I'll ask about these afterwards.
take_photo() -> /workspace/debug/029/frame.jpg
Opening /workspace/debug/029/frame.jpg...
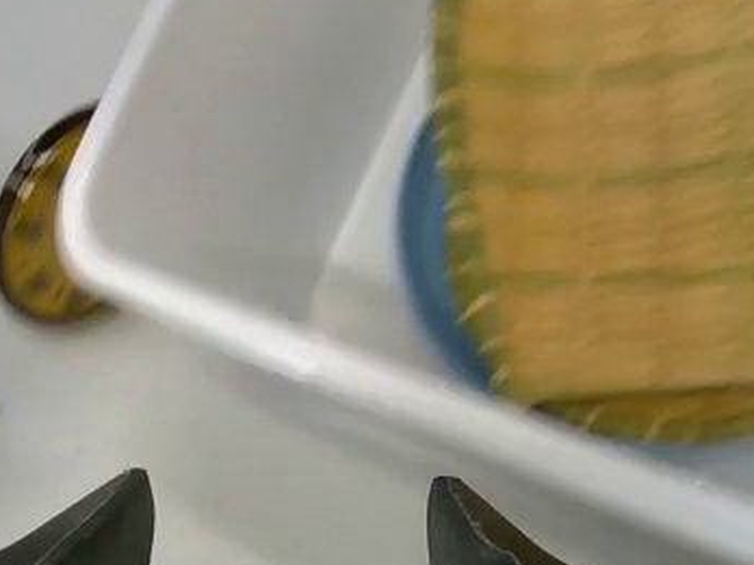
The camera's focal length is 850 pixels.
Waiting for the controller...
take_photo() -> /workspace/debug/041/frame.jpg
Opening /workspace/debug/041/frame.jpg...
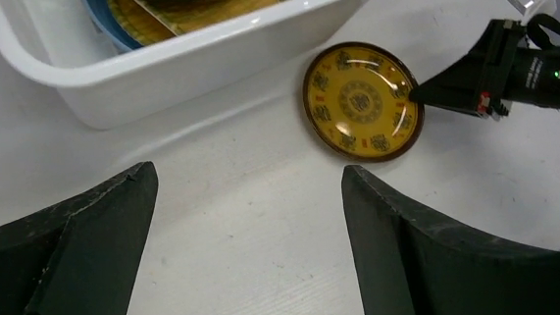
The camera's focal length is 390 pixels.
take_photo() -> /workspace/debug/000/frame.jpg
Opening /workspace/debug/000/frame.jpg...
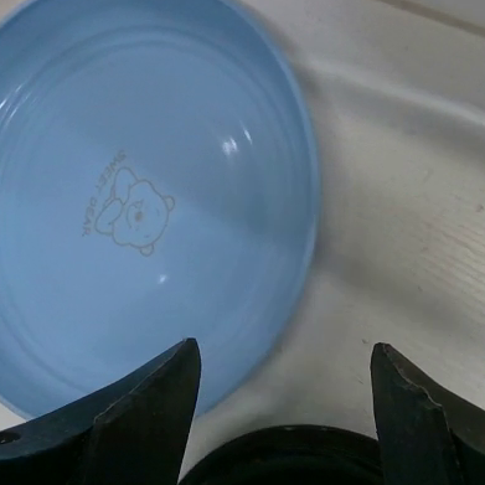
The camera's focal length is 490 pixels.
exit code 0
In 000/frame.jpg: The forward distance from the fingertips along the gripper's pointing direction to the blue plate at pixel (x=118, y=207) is 3.9 inches.
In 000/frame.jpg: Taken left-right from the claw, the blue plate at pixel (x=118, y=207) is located 3.3 inches left.
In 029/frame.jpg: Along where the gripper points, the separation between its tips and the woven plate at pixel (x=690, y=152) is 7.5 inches.
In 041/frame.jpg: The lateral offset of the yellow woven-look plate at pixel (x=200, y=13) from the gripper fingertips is 2.1 inches left.
